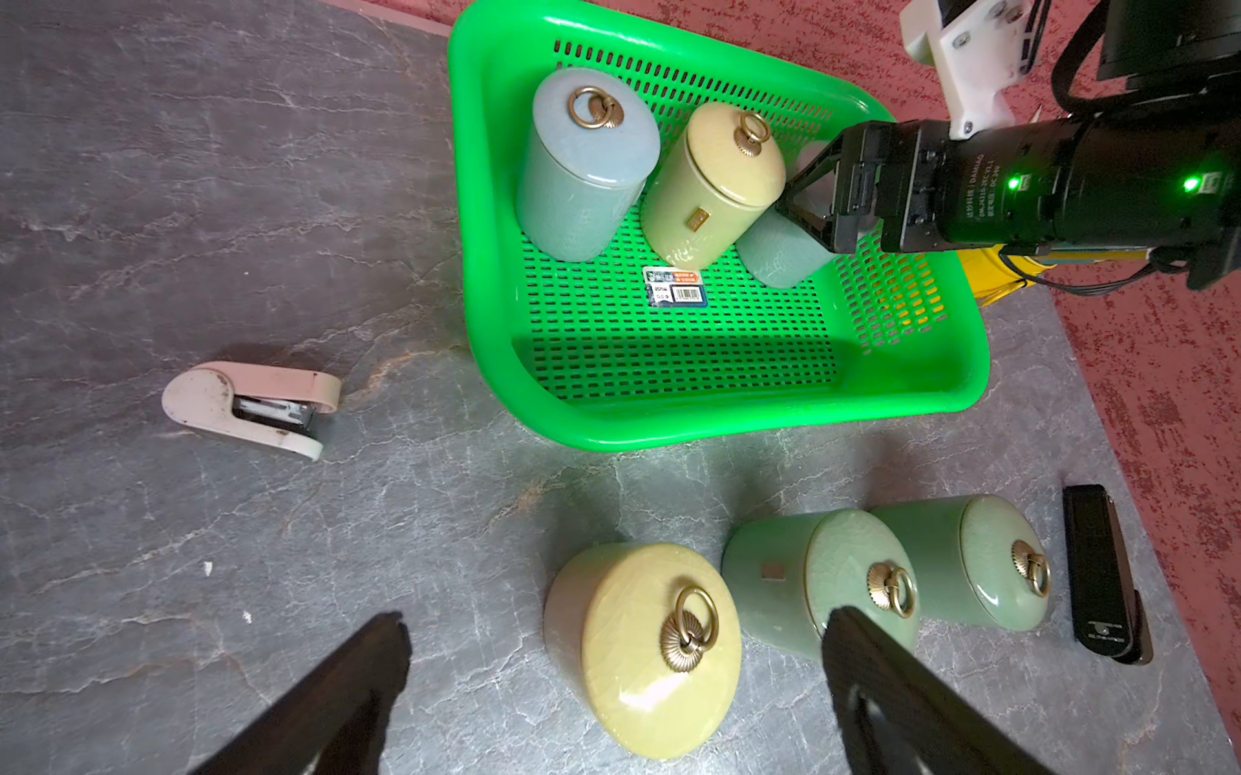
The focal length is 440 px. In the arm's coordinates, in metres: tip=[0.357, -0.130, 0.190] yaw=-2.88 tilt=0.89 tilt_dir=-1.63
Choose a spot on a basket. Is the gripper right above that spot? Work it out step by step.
Basket: pixel (618, 375)
Going straight down, the gripper lands at: (503, 587)
Offset right in the picture: about 0.069 m
Offset up in the picture: about 0.131 m
Picture right, in the arm's axes = (cos(yaw), sin(yaw)) = (cos(-2.88), sin(-2.88)) = (-0.966, -0.259)
Picture up, in the arm's axes = (-sin(yaw), cos(yaw)) = (0.259, -0.966)
Move = offset right * picture right + offset up * picture up = 0.069 * (-0.966, -0.259) + 0.131 * (0.259, -0.966) = (-0.033, -0.144) m
Target = tip + move = (0.357, -0.130) + (-0.033, -0.144) = (0.324, -0.274) m
Length of the move = sqrt((-0.033)^2 + (-0.144)^2) = 0.148 m
Lined up (within 0.02 m)? 0.148 >= 0.02, so no
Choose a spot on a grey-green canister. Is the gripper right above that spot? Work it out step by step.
Grey-green canister: pixel (971, 542)
Going straight down, the gripper lands at: (503, 587)
Offset right in the picture: about 0.282 m
Offset up in the picture: about 0.023 m
Picture right, in the arm's axes = (cos(yaw), sin(yaw)) = (cos(-2.88), sin(-2.88)) = (-0.966, -0.259)
Picture up, in the arm's axes = (-sin(yaw), cos(yaw)) = (0.259, -0.966)
Move = offset right * picture right + offset up * picture up = 0.282 * (-0.966, -0.259) + 0.023 * (0.259, -0.966) = (-0.266, -0.095) m
Target = tip + move = (0.357, -0.130) + (-0.266, -0.095) = (0.091, -0.225) m
Length of the move = sqrt((-0.266)^2 + (-0.095)^2) = 0.282 m
Lined up (within 0.02 m)? 0.282 >= 0.02, so no
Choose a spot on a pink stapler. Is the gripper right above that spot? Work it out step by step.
Pink stapler: pixel (247, 402)
Going straight down, the gripper lands at: (503, 587)
Offset right in the picture: about -0.135 m
Offset up in the picture: about 0.084 m
Picture right, in the arm's axes = (cos(yaw), sin(yaw)) = (cos(-2.88), sin(-2.88)) = (-0.966, -0.259)
Picture up, in the arm's axes = (-sin(yaw), cos(yaw)) = (0.259, -0.966)
Move = offset right * picture right + offset up * picture up = -0.135 * (-0.966, -0.259) + 0.084 * (0.259, -0.966) = (0.152, -0.046) m
Target = tip + move = (0.357, -0.130) + (0.152, -0.046) = (0.509, -0.176) m
Length of the move = sqrt(0.152^2 + (-0.046)^2) = 0.159 m
Lined up (within 0.02 m)? 0.159 >= 0.02, so no
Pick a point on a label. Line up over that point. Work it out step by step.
Label: pixel (674, 286)
Going straight down, the gripper lands at: (503, 587)
Offset right in the picture: about 0.118 m
Offset up in the picture: about 0.211 m
Picture right, in the arm's axes = (cos(yaw), sin(yaw)) = (cos(-2.88), sin(-2.88)) = (-0.966, -0.259)
Picture up, in the arm's axes = (-sin(yaw), cos(yaw)) = (0.259, -0.966)
Move = offset right * picture right + offset up * picture up = 0.118 * (-0.966, -0.259) + 0.211 * (0.259, -0.966) = (-0.059, -0.234) m
Target = tip + move = (0.357, -0.130) + (-0.059, -0.234) = (0.298, -0.364) m
Length of the move = sqrt((-0.059)^2 + (-0.234)^2) = 0.241 m
Lined up to begin with (within 0.02 m)? 0.241 >= 0.02, so no
